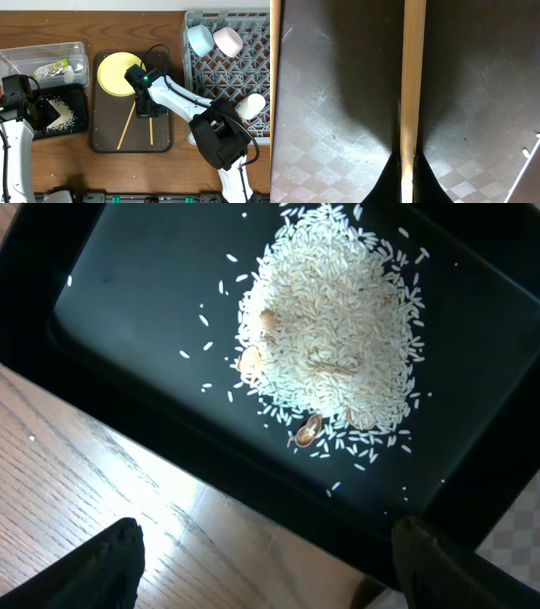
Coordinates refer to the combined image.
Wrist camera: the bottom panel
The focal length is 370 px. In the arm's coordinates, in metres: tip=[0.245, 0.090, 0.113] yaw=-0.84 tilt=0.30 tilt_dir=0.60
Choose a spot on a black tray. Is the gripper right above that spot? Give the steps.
Black tray: at (128, 305)
Going straight down, the gripper lands at: (256, 431)
Offset right in the image: about -0.070 m
Offset up in the image: about 0.071 m
Image right, in the arm's axes = (cos(yaw), sin(yaw)) = (cos(-0.84), sin(-0.84)) = (0.667, -0.745)
Image up, in the arm's axes = (-sin(yaw), cos(yaw)) = (0.745, 0.667)
Move = offset right * image right + offset up * image up = -0.070 * (0.667, -0.745) + 0.071 * (0.745, 0.667) = (0.006, 0.100) m
Goal = tip + move = (0.245, 0.090) + (0.006, 0.100) = (0.251, 0.190) m
Length of the move = sqrt(0.006^2 + 0.100^2) = 0.100 m
Lined up (within 0.02 m)? 0.100 >= 0.02, so no
